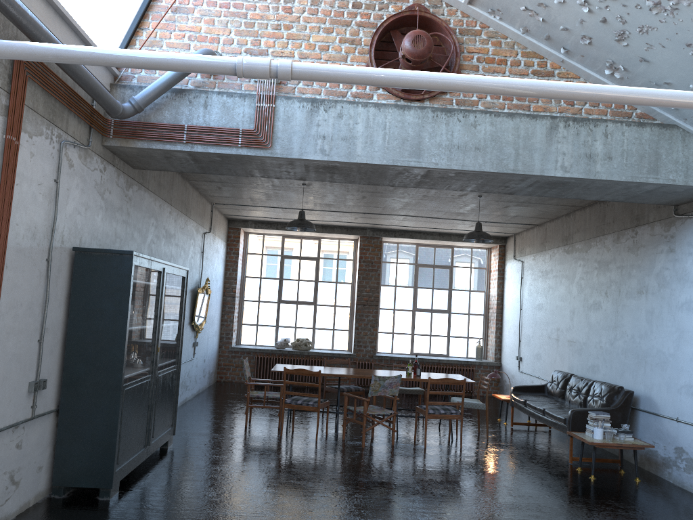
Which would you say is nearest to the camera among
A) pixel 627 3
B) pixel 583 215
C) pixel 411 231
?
pixel 627 3

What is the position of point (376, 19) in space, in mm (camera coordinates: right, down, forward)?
(332, -2653, 6617)

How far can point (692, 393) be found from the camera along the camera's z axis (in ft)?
23.1

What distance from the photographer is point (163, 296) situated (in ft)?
22.4

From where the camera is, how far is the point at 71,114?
5518 millimetres

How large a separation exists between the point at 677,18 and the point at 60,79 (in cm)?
533

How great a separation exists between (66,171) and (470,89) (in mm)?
3962

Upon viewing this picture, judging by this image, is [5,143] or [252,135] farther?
[252,135]

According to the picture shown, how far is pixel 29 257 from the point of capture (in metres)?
4.90

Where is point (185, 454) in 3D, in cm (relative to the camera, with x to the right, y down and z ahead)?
(-196, 236, 728)

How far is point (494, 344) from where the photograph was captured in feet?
48.2

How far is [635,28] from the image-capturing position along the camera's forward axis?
18.1ft

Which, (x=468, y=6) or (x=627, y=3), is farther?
(x=468, y=6)

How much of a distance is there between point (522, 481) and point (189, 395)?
6.70m

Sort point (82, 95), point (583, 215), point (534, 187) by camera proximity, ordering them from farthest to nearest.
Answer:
point (583, 215)
point (534, 187)
point (82, 95)

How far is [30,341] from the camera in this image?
16.5 ft

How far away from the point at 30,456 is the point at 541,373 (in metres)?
9.44

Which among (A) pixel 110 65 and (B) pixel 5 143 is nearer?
(A) pixel 110 65

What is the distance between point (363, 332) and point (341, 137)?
8.72 meters

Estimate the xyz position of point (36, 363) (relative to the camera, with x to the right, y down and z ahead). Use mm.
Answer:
(-2657, 884, 5139)

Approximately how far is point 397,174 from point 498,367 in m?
9.14

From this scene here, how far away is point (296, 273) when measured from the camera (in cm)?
1537

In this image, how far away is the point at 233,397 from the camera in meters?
12.0
